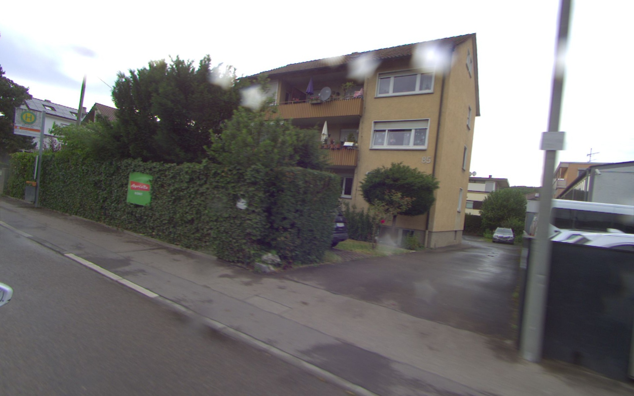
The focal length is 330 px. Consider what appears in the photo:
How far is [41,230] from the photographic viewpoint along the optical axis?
26.8ft

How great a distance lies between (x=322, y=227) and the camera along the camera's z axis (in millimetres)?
7595

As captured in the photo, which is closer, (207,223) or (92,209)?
(207,223)

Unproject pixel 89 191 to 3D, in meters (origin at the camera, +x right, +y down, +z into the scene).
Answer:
(-7.13, -0.46, 10.14)

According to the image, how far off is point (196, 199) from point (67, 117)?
209 ft

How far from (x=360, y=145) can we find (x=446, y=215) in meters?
6.18

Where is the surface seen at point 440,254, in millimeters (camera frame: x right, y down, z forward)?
(5358, 2011, 14241)

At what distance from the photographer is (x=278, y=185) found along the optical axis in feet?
21.4

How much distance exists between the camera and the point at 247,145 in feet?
20.5

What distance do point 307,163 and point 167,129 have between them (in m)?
3.75

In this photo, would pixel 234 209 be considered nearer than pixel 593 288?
No

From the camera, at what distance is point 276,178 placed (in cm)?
656

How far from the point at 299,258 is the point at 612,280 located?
16.9ft

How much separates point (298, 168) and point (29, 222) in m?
8.10

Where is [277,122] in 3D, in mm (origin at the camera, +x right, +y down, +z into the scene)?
(-839, -1675, 6733)

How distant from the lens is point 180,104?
799 centimetres

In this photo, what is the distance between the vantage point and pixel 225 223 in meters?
6.72

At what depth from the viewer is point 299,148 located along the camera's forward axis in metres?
7.43

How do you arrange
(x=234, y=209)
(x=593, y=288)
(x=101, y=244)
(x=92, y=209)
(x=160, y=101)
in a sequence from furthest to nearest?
1. (x=92, y=209)
2. (x=160, y=101)
3. (x=101, y=244)
4. (x=234, y=209)
5. (x=593, y=288)

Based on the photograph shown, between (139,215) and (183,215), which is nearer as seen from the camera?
(183,215)

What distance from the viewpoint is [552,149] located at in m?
3.60

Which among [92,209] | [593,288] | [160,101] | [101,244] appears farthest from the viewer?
[92,209]

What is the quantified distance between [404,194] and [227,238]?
9.16 meters
